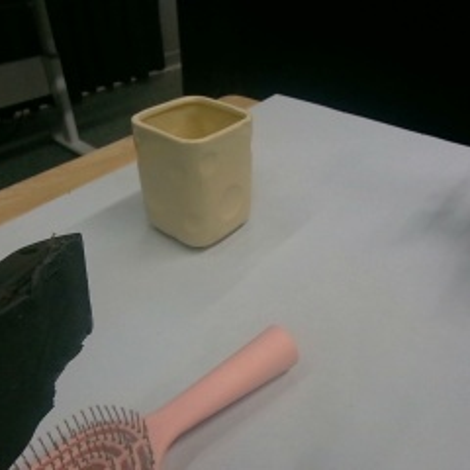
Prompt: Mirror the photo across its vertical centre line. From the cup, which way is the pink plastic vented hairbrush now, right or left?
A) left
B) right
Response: B

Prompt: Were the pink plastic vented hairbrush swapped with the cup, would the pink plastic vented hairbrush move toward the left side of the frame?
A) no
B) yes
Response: A

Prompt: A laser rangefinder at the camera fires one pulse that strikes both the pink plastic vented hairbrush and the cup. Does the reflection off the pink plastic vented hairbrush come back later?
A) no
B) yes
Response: A

